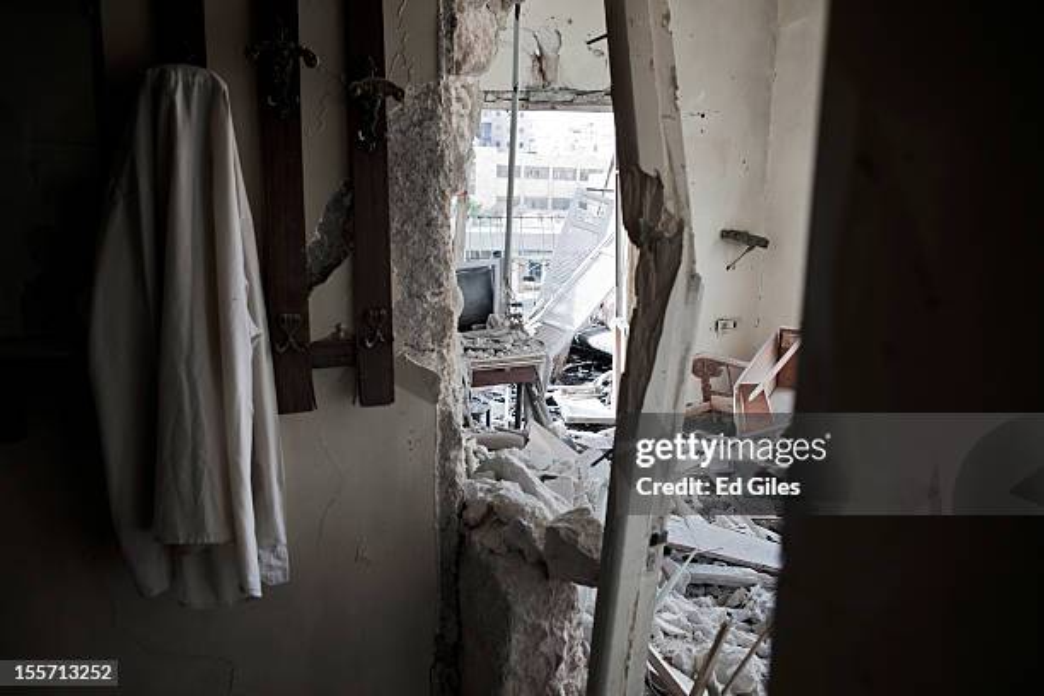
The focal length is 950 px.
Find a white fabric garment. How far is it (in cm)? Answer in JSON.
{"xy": [188, 357], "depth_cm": 165.6}
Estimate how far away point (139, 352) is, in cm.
169.4
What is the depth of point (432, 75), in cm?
186.5
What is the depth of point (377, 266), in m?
1.88
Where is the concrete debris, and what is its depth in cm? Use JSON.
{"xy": [724, 543], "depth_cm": 274.4}
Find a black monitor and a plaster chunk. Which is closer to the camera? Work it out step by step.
Black monitor: at (478, 292), depth ≈ 404.4 cm
Plaster chunk: at (574, 546), depth ≈ 176.1 cm
Comparison: 176.1 < 404.4
Answer: plaster chunk
